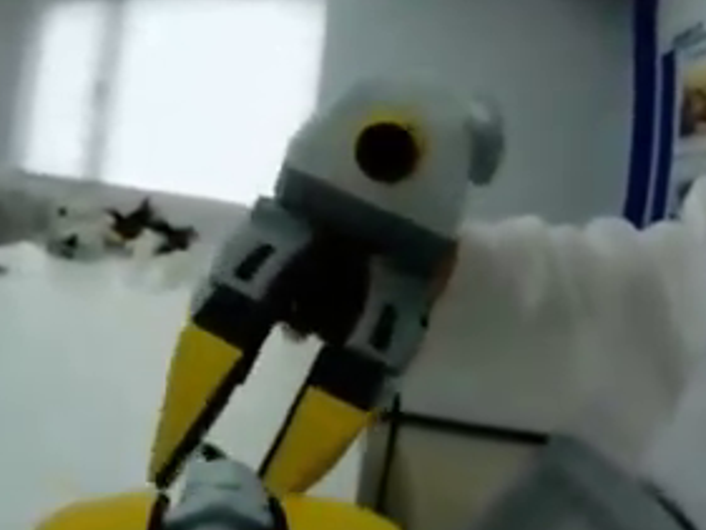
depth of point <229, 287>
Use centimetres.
Its depth is about 17.7 cm.
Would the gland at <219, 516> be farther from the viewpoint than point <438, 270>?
Nope
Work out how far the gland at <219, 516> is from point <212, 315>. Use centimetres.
approx 9.0 cm
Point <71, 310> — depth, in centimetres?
It's 100.8 cm away.
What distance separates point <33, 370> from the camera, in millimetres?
Roughly 680 mm.
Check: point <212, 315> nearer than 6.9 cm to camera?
Nope
